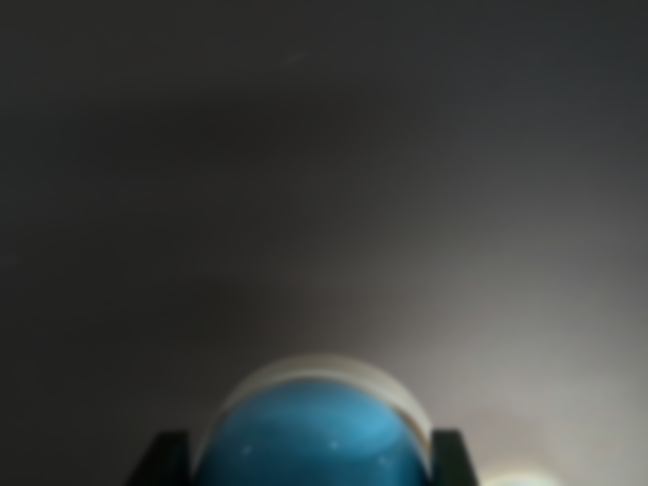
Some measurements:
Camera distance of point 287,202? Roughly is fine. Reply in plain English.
Approximately 0.30 metres.
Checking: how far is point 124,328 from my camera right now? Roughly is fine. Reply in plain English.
Maybe 0.32 metres.
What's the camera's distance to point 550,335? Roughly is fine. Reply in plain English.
0.30 metres.
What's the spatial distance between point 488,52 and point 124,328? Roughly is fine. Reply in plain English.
About 0.21 metres, straight-line.
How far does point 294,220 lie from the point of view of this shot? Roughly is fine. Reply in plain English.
0.30 metres.
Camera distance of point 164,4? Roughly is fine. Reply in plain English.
Around 0.28 metres.
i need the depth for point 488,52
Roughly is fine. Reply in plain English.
0.28 metres from the camera.
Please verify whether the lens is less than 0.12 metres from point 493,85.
nope
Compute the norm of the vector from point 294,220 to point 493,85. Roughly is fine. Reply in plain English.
Around 0.11 metres, point to point.
